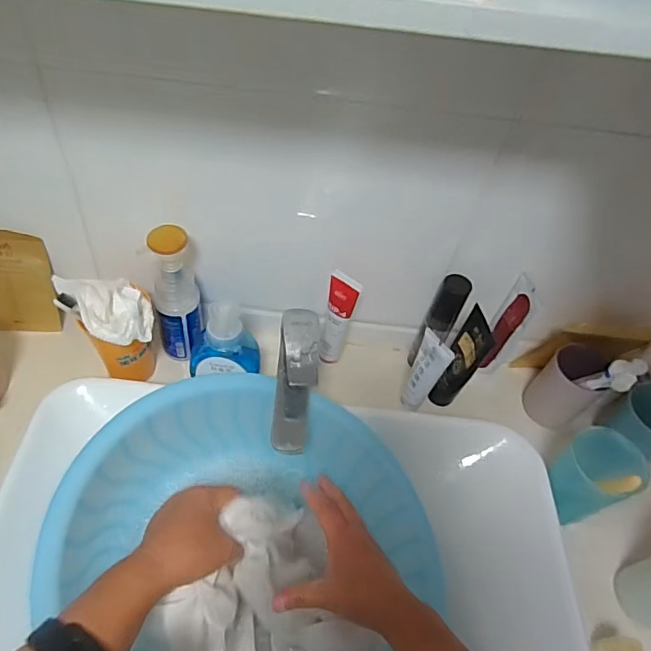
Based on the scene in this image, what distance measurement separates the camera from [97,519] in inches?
18.45

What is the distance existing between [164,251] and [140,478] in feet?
0.816

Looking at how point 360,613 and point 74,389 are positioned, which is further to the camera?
point 74,389

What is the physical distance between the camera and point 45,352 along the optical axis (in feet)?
2.183

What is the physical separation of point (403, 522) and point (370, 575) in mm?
112

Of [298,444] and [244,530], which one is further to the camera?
[298,444]

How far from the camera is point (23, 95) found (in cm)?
48.1

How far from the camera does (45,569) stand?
0.376 metres

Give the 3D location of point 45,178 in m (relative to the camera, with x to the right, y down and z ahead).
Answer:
(-0.318, -0.165, 0.555)

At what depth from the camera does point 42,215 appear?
594 mm

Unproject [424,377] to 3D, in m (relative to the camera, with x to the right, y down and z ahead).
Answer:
(0.115, 0.064, 0.616)

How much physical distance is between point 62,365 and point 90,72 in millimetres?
376

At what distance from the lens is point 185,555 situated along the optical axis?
36.1 centimetres

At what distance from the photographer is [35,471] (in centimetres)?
50.5

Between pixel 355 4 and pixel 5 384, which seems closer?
pixel 355 4

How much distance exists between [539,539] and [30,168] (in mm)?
682

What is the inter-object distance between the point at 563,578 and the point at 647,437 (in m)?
0.190

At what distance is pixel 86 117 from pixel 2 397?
14.26 inches

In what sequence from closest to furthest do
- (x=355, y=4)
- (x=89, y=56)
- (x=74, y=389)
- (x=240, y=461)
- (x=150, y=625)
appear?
1. (x=355, y=4)
2. (x=150, y=625)
3. (x=89, y=56)
4. (x=74, y=389)
5. (x=240, y=461)

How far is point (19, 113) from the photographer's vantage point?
49.8 centimetres

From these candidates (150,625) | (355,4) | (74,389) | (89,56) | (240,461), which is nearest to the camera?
(355,4)

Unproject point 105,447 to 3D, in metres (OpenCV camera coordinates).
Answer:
(-0.202, 0.113, 0.442)

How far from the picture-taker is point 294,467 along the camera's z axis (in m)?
0.602
